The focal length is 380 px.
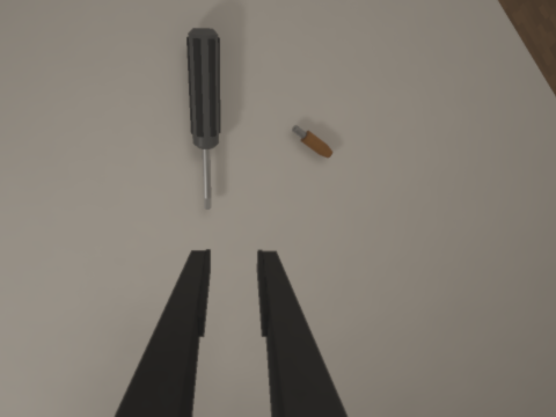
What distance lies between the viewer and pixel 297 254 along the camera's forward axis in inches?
13.12

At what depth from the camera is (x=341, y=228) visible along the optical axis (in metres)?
0.33

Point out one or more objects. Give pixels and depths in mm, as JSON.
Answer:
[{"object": "plug", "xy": [313, 141], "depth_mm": 274}, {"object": "screwdriver", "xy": [204, 96], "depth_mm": 239}]

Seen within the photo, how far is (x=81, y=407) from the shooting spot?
40.0 cm

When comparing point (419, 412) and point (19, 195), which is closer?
point (19, 195)

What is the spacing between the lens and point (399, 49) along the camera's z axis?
0.26 metres

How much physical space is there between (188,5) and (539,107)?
10.31 inches

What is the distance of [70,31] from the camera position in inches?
8.95

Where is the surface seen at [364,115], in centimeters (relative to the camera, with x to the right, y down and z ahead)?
(6.2, -6.8, 27.9)

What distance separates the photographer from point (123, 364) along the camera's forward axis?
375mm

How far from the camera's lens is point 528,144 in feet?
1.01

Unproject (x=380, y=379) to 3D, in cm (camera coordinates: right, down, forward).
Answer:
(11.4, 19.2, 43.2)

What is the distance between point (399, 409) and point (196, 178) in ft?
1.25

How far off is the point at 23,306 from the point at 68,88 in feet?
0.69

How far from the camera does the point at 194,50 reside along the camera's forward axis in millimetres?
226

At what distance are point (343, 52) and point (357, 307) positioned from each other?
0.23m
